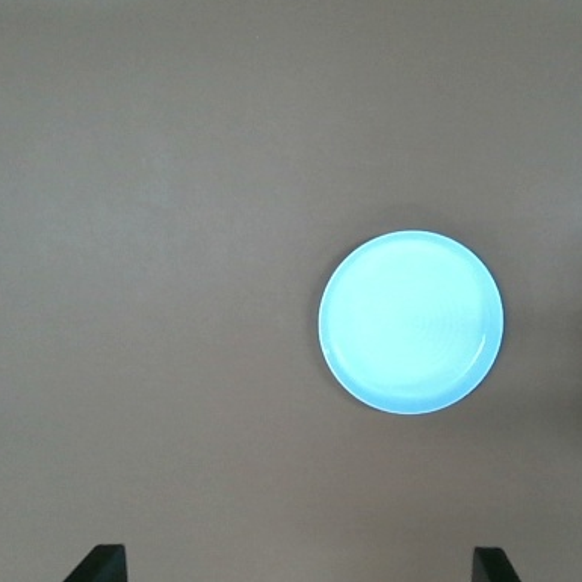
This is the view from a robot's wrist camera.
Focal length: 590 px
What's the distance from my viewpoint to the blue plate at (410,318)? Roughly 60.6 centimeters.
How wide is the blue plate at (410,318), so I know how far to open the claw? Roughly 18.5 centimeters.
